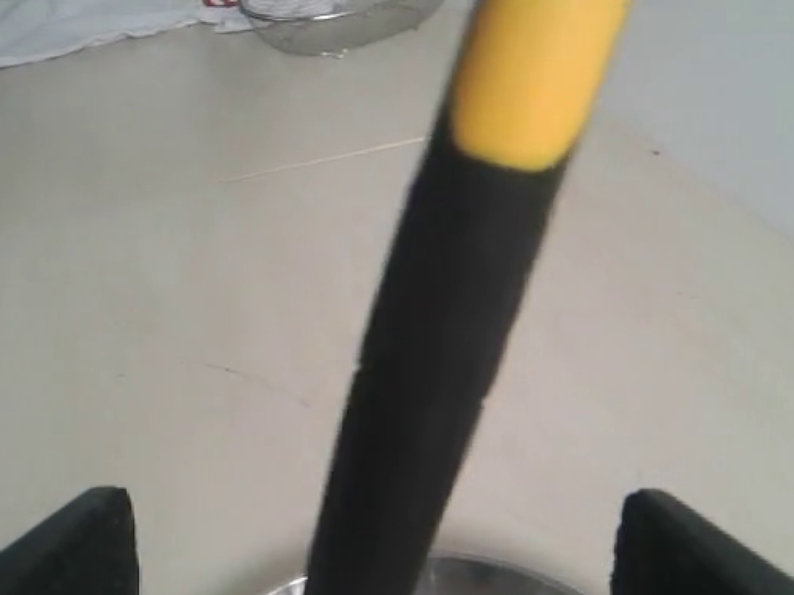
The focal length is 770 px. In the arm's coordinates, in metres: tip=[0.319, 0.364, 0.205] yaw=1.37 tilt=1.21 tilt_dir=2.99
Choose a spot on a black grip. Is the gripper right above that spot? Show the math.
Black grip: at (418, 436)
Where the gripper would land: below the image
Gap right in the image ≈ 0.009 m
Gap up in the image ≈ -0.016 m (as if seen from straight overhead; perspective puts the point's pixel above the landing spot)
Image right, in the arm's axes = (cos(yaw), sin(yaw)) = (cos(1.37), sin(1.37)) = (0.199, 0.980)
Image up, in the arm's axes = (-sin(yaw), cos(yaw)) = (-0.980, 0.199)
Move = gap right × image right + gap up × image up = 0.009 × (0.199, 0.980) + (-0.016) × (-0.980, 0.199) = (0.017, 0.006) m
New position = tip + move = (0.319, 0.364) + (0.017, 0.006) = (0.336, 0.370) m
Distance to move = √(0.017² + 0.006²) = 0.018 m
Lined up (within 0.02 m)? 0.018 < 0.02, so yes
